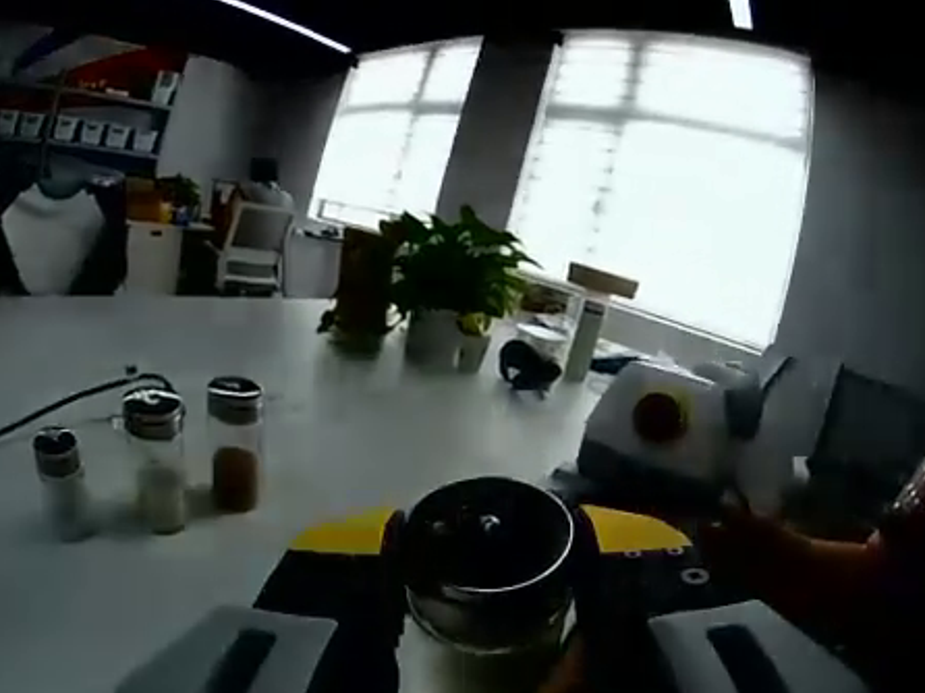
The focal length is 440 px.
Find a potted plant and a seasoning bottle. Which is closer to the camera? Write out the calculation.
Potted plant: at (459, 266), depth ≈ 97.0 cm
Seasoning bottle: at (233, 395), depth ≈ 33.4 cm
Comparison: 33.4 < 97.0
Closer: seasoning bottle
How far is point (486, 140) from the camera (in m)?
2.905
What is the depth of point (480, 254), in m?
1.011
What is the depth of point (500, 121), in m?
2.844
